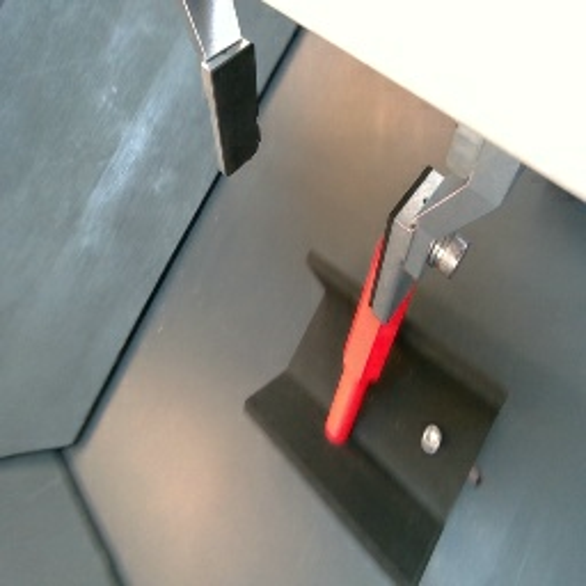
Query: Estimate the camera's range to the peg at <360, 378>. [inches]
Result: 7.4 in
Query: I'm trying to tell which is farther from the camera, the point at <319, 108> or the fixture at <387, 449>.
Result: The point at <319, 108>
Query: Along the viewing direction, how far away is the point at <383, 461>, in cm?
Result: 21.4 cm
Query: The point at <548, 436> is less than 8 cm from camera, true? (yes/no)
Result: No
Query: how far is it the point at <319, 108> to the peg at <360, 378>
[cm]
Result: 19.9 cm
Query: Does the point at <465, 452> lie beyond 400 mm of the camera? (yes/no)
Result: No
